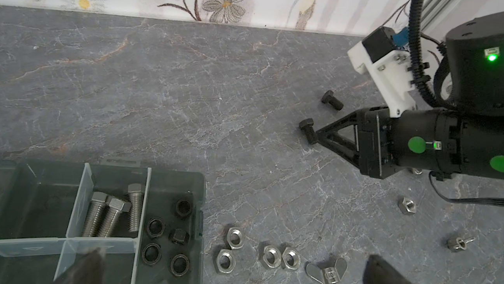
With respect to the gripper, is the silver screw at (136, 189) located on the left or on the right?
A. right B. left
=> B.
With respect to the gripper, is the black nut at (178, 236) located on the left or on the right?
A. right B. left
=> B.
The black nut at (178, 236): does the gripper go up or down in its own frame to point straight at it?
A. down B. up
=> A.
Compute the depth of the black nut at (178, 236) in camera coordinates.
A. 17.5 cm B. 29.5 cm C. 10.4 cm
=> B.
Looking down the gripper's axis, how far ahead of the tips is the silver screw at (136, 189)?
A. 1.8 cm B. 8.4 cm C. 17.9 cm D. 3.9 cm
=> C.
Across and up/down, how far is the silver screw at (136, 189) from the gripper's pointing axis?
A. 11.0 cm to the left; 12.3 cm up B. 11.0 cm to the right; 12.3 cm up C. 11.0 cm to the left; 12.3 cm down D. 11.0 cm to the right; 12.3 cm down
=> C.
